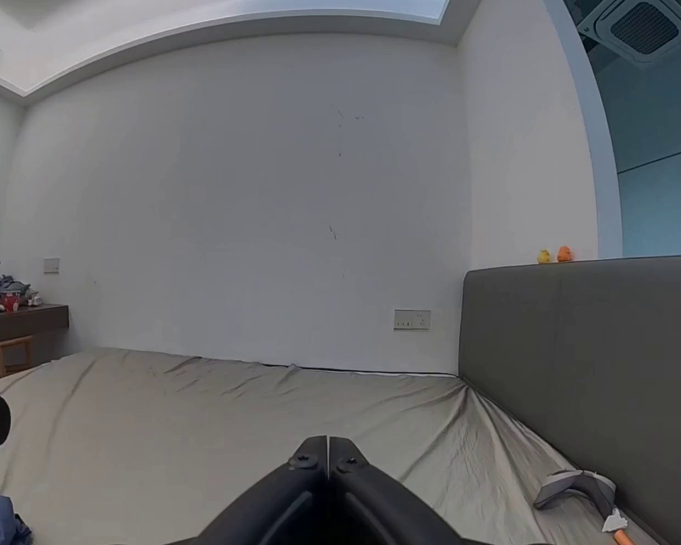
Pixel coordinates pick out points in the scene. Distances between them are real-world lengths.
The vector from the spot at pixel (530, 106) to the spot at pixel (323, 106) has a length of 0.988 meters.
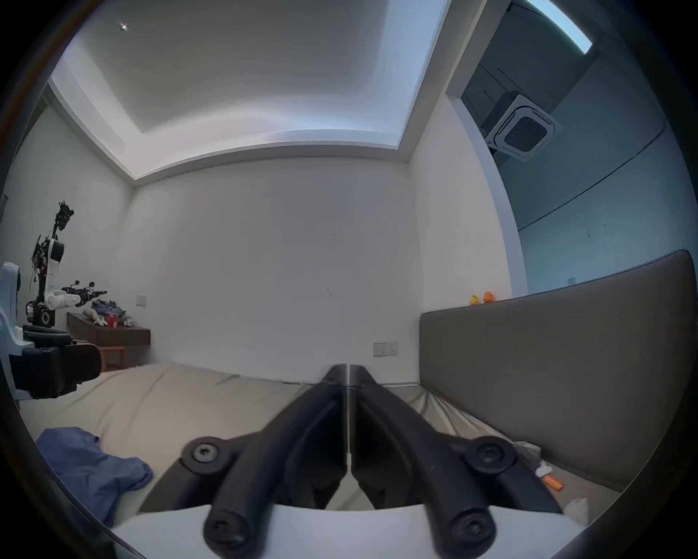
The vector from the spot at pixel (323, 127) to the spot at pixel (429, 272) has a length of 1.634 meters.
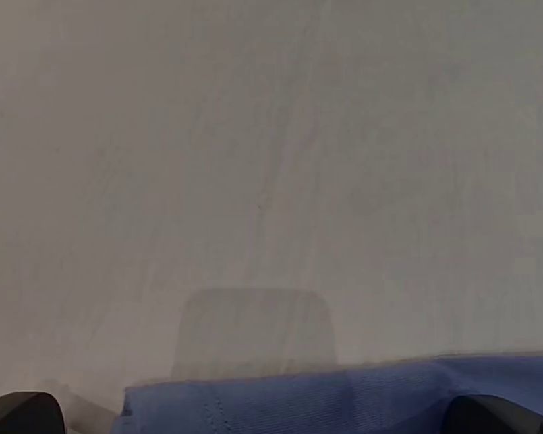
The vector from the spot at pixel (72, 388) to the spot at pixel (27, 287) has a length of 0.040 meters.
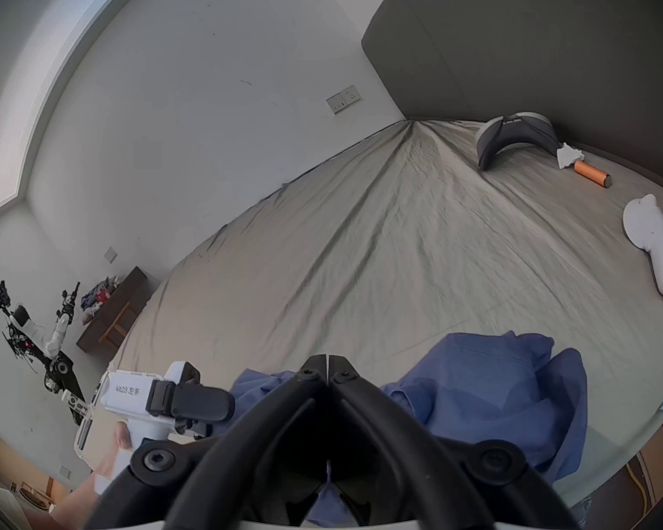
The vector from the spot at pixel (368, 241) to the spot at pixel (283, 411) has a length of 0.398 meters.
